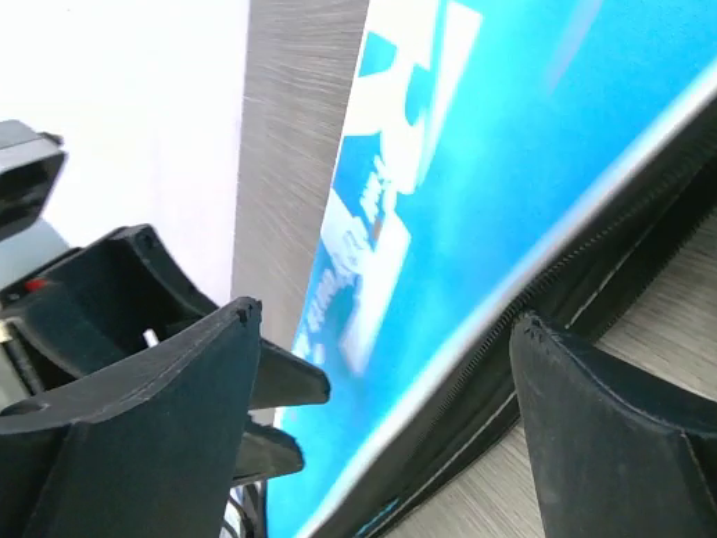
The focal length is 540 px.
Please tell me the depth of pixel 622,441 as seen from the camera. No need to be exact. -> 8cm
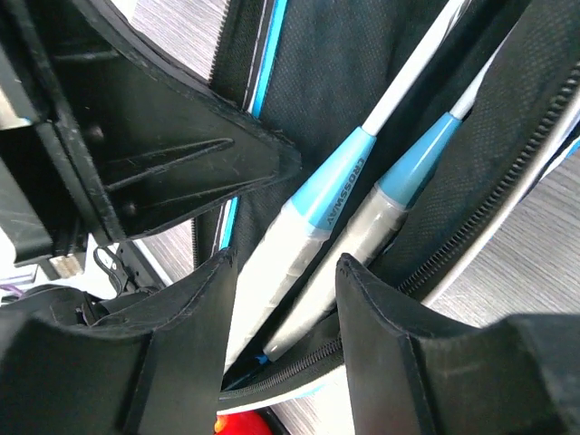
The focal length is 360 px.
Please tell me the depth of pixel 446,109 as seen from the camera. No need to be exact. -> 16cm
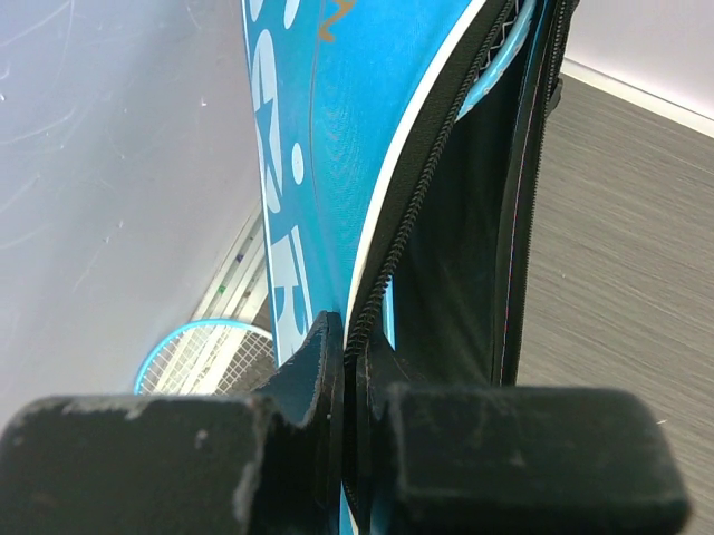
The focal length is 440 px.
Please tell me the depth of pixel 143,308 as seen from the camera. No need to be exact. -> 42cm
